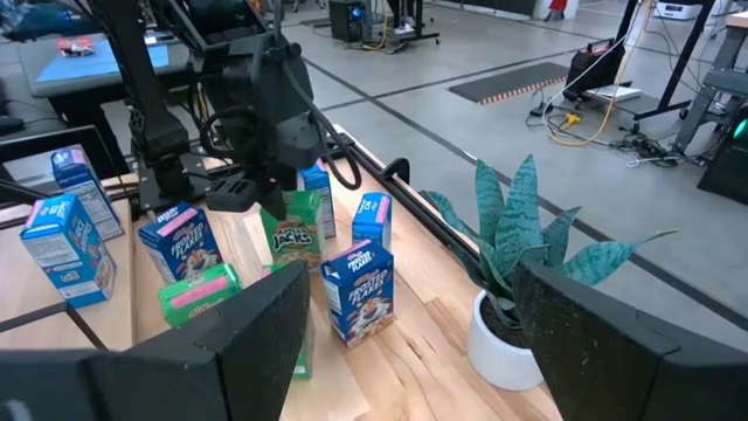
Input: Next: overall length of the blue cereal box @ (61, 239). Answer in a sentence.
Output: In the real world, the longest dimension of the blue cereal box @ (61, 239) is about 13.7 cm.
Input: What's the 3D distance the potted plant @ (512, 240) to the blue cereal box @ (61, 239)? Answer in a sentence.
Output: In the real scene, the potted plant @ (512, 240) and the blue cereal box @ (61, 239) are separated by 48.8 cm, point to point.
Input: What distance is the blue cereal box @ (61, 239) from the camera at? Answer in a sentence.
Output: The picture puts the blue cereal box @ (61, 239) at a depth of 40.7 cm.
